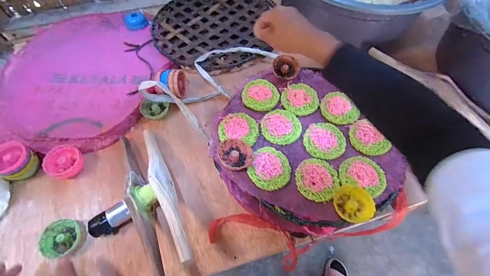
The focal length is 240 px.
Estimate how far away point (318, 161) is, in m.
0.461
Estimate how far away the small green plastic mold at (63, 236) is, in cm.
42.2
